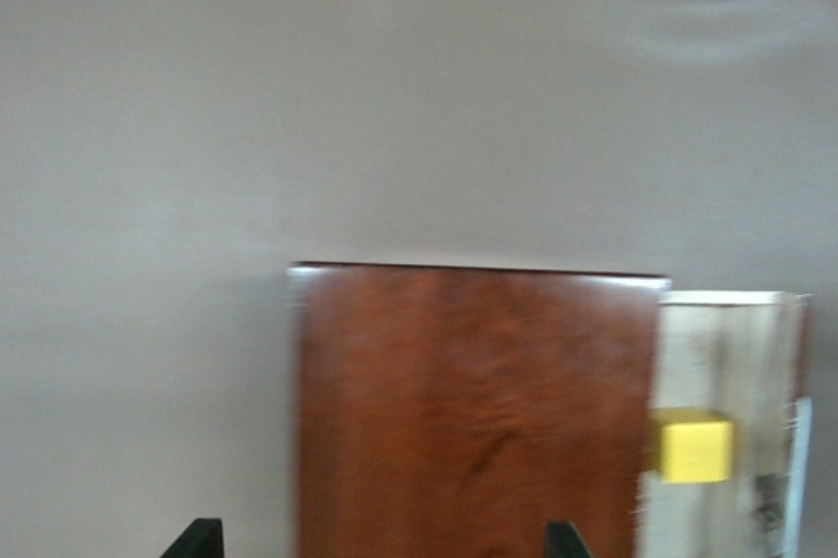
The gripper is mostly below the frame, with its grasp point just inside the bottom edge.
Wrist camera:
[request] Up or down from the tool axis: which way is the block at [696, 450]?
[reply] Down.
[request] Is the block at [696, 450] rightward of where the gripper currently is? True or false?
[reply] True.
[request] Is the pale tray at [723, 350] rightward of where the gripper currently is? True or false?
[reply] True.
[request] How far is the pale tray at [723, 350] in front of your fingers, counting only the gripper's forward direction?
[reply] 30.2 cm.
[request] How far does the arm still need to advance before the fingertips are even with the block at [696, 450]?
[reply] 25.3 cm.
